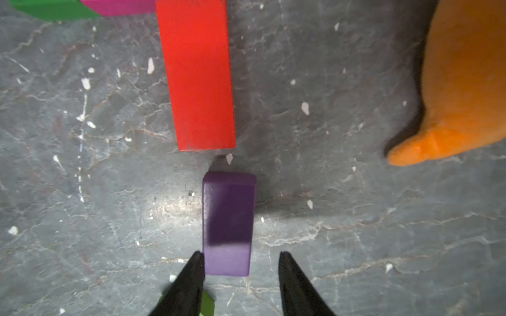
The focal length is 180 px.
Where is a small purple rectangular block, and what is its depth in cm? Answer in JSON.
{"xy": [229, 189], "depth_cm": 9.5}
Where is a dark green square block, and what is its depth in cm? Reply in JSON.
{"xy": [78, 11], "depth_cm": 8.0}
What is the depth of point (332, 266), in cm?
13.0
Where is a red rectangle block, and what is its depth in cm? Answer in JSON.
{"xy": [192, 21], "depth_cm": 7.5}
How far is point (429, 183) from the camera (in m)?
0.11
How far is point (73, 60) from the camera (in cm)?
9.2
